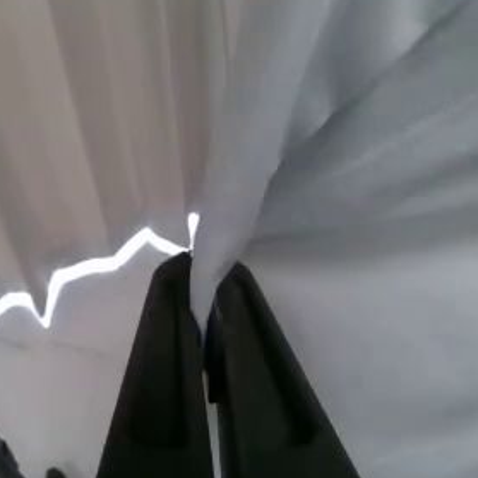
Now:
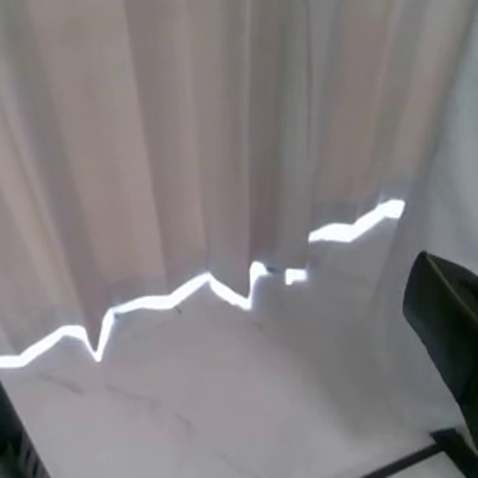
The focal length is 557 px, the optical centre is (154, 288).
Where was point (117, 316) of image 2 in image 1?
[66, 283]
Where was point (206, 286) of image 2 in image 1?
[148, 243]
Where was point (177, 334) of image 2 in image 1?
[120, 292]
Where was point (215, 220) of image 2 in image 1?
[148, 177]
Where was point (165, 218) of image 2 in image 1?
[98, 178]
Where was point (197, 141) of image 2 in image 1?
[123, 98]
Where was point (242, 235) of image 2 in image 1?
[176, 188]
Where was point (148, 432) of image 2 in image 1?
[96, 386]
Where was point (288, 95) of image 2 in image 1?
[207, 48]
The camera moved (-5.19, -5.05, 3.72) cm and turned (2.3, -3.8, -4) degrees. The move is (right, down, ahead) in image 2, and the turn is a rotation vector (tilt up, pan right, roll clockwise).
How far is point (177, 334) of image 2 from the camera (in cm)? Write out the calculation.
Match in image 1: (120, 292)
Lens distortion: small
Without the rotation = (120, 292) rotated by (-2.3, 3.8, 4) degrees = (156, 313)
Shift in x = 156 - 177 = -21 px
Pixels from centre = 156 - 154 = 2 px
Depth = (focal length * move right - pixels from centre * move ahead) / shift = (557 * (-5.19) - 2 * 3.72) / (-21) = (-2890.83 - 7.44) / (-21) = -2898.27 / (-21) = 138.0 cm
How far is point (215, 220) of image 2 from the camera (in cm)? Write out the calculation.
Match in image 1: (148, 177)
Lens distortion: small
Without the rotation = (148, 177) rotated by (-2.3, 3.8, 4) degrees = (192, 201)
Shift in x = 192 - 215 = -23 px
Pixels from centre = 192 - 154 = 38 px
Depth = (focal length * move right - pixels from centre * move ahead) / shift = (557 * (-5.19) - 38 * 3.72) / (-23) = (-2890.83 - 141.36) / (-23) = -3032.19 / (-23) = 131.8 cm
